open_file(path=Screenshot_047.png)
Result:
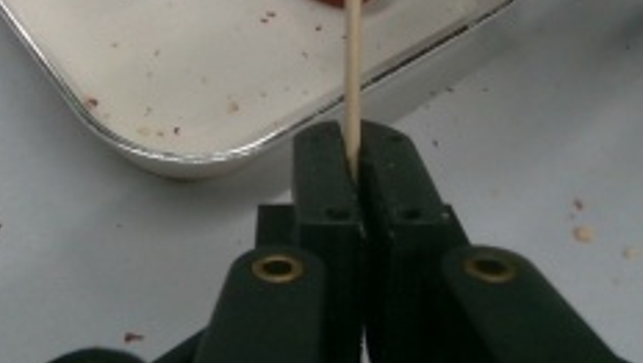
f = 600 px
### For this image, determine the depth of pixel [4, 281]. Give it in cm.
12.2 centimeters.

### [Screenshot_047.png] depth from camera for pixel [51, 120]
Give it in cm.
14.5 centimeters.

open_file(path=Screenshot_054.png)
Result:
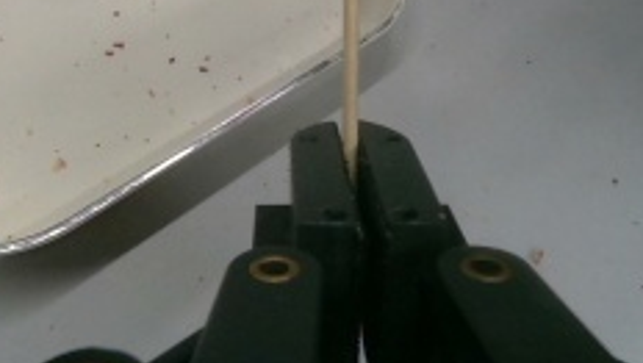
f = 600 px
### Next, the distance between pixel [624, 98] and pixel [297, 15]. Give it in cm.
10.8 centimeters.

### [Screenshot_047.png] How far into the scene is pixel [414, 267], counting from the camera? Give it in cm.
7.6 centimeters.

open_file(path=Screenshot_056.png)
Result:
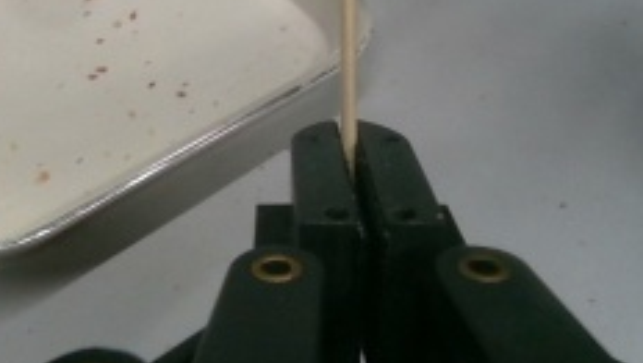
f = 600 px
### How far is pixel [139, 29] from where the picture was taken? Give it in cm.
17.8 centimeters.

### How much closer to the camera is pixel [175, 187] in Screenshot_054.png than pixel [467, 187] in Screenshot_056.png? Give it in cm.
4.0 centimeters.

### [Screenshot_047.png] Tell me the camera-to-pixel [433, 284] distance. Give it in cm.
7.3 centimeters.

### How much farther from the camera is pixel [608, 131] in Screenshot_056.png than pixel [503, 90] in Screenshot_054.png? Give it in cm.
3.3 centimeters.

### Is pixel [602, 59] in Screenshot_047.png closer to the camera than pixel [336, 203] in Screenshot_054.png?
No.

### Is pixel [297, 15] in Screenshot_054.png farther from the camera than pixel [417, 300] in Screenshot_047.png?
Yes.

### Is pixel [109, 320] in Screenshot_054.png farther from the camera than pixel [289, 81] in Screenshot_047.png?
No.

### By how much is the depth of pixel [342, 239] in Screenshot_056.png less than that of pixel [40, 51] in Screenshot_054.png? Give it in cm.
7.0 centimeters.

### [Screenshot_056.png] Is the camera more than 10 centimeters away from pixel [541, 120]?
Yes.

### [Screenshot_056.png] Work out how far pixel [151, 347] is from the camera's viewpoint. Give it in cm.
13.3 centimeters.

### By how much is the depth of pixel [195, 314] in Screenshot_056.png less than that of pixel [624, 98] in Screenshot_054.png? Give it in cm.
5.6 centimeters.

